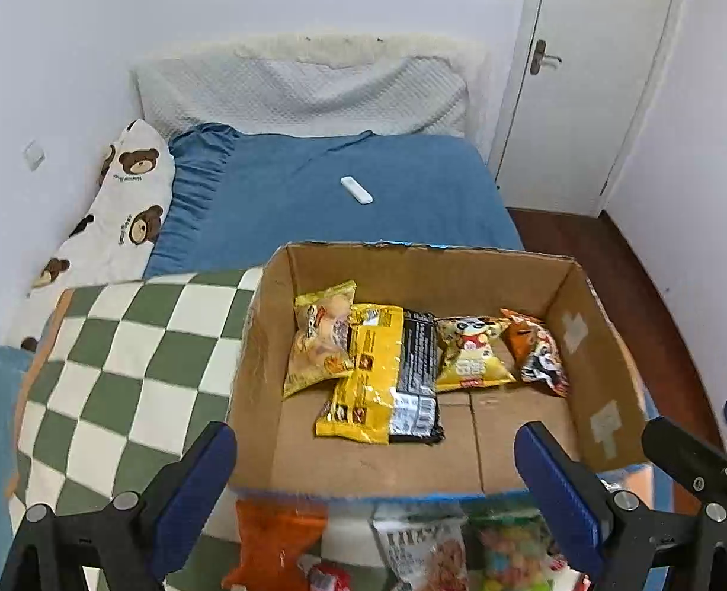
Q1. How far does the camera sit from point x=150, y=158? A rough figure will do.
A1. Looks like 113 cm.

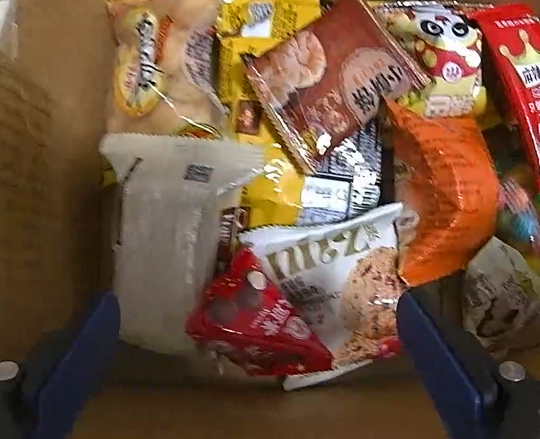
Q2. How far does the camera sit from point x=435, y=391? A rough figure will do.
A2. Looks like 9 cm.

